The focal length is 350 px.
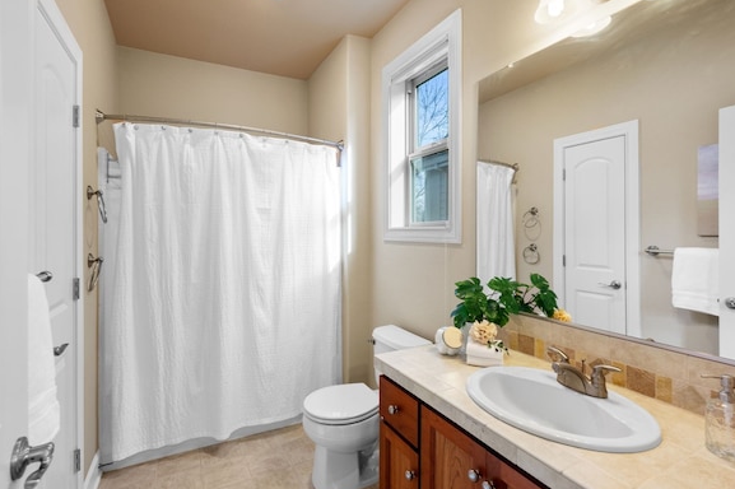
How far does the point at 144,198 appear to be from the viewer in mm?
1924

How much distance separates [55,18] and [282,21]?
129cm

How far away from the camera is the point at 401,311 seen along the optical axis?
7.04 ft

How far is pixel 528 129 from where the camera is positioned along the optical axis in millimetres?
1418

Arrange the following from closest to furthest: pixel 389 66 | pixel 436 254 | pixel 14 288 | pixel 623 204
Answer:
pixel 14 288
pixel 623 204
pixel 436 254
pixel 389 66

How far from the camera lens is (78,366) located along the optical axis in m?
1.49

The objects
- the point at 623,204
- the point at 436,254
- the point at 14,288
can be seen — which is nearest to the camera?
the point at 14,288

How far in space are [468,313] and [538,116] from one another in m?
0.82

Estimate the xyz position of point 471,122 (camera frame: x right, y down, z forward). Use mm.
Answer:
(485, -570, 1652)

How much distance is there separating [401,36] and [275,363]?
2.22m

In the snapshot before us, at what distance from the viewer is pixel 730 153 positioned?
917mm

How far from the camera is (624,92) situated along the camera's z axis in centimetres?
112

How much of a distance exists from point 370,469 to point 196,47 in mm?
2963

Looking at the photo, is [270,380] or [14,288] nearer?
[14,288]

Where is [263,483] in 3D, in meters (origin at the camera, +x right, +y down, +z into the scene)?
(-0.55, 1.25, 1.82)

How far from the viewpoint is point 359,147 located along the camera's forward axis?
95.7 inches

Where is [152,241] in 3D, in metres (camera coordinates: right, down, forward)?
(-1.23, -0.02, 1.95)

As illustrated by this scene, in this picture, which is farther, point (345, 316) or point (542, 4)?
point (345, 316)

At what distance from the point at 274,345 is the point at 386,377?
46.6 inches

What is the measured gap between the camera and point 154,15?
2085mm

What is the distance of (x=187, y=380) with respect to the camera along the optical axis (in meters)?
2.05

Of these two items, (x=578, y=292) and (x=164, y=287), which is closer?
(x=578, y=292)

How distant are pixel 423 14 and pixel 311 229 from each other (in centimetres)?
145
